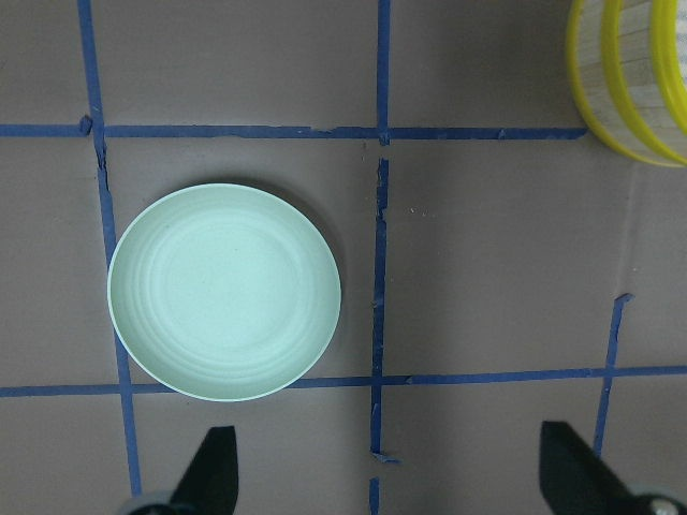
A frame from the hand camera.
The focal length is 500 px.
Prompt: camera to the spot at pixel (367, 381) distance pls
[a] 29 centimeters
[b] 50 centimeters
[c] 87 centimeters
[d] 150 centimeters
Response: b

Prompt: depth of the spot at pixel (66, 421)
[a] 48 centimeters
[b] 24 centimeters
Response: a

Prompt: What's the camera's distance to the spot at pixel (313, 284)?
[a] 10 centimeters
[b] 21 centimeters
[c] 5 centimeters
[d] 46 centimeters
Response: d

